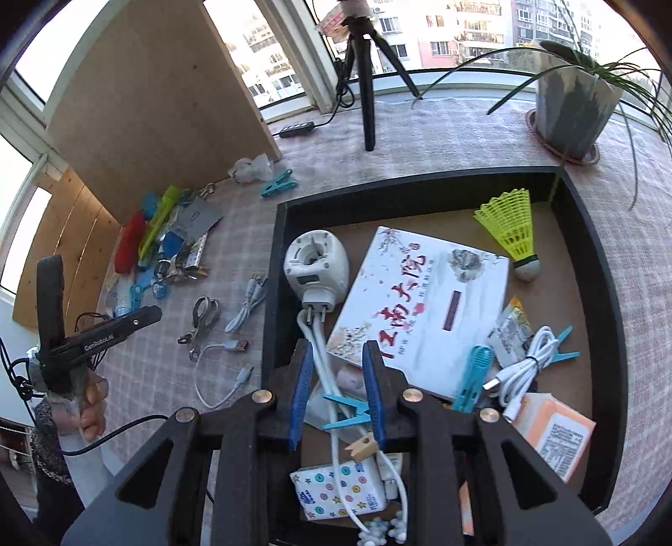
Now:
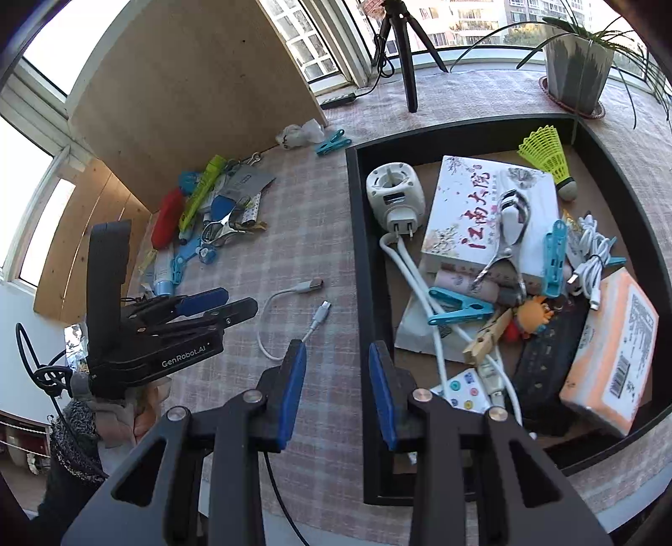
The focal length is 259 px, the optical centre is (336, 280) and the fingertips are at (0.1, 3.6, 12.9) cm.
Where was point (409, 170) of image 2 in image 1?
[332, 243]
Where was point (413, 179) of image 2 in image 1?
[331, 259]
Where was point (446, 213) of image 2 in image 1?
[361, 307]
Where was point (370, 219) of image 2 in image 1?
[285, 294]
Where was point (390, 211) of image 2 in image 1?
[305, 290]
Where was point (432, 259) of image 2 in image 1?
[335, 359]
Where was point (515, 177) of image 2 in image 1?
[457, 264]
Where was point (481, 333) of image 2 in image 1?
[369, 434]
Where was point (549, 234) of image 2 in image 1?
[475, 350]
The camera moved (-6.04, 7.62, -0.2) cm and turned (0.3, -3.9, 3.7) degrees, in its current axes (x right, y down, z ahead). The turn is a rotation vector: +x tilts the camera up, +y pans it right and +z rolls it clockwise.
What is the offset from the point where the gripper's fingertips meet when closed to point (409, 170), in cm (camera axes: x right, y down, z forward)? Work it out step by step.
In image 1: (332, 243)
Lens distortion: too large to triangulate
Depth ~ 22.6 cm
Right of the camera ~ 7.0 cm
Down from the camera ~ -10.5 cm
Offset = (right, down, depth) - fingertips = (7.0, -10.5, 22.6) - (0.1, 3.6, 12.9) = (6.9, -14.1, 9.7) cm
Would closing now pinch that exact spot? no
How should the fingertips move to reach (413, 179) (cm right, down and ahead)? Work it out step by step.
In image 1: (331, 259)
Lens distortion: too large to triangulate
Depth ~ 21.6 cm
Right of the camera ~ 6.9 cm
Down from the camera ~ -9.1 cm
Offset = (right, down, depth) - fingertips = (6.9, -9.1, 21.6) - (0.1, 3.6, 12.9) = (6.8, -12.7, 8.7) cm
Would closing now pinch that exact spot? no
